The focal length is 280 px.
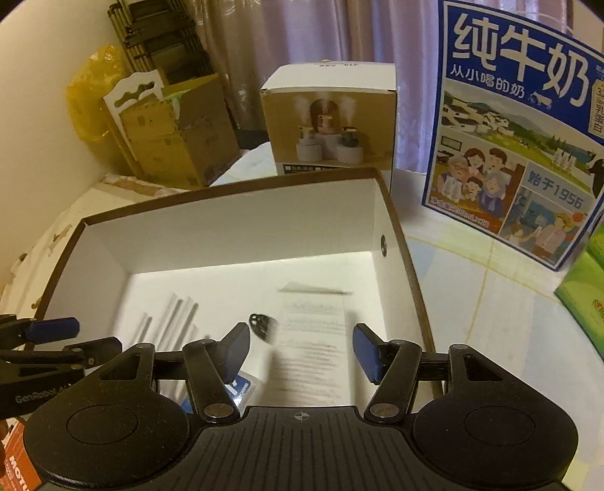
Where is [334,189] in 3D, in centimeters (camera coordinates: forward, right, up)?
(25.0, 3.0, 6.5)

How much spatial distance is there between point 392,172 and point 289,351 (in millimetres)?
208

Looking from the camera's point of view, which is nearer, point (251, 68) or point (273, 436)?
point (273, 436)

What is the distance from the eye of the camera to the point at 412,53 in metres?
0.843

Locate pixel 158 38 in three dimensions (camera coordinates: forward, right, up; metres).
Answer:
(1.055, -0.799, 1.247)

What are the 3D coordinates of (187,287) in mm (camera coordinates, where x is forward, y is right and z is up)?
(327, -140, -31)

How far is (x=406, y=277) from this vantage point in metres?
0.177

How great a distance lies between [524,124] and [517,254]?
0.566 ft

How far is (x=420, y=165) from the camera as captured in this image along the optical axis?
1266 mm

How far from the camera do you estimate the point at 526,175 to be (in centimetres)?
22.5

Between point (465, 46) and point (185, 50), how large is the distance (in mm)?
1728

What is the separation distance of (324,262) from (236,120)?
5.238 ft

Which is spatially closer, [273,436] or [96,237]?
[273,436]

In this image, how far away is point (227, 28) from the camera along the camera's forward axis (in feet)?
3.605

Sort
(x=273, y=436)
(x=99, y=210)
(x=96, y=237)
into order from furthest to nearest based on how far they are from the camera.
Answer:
1. (x=99, y=210)
2. (x=96, y=237)
3. (x=273, y=436)

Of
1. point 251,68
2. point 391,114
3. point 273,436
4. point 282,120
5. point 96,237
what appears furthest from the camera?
point 251,68

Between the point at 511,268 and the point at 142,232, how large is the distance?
0.444m

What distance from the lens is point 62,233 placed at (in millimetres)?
990

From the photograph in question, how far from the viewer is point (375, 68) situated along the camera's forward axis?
9.50 inches

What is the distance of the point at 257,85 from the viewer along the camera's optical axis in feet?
4.400

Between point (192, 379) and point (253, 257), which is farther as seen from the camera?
point (253, 257)

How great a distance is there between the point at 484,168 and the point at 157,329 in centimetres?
42.3

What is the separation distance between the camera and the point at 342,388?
0.233 m
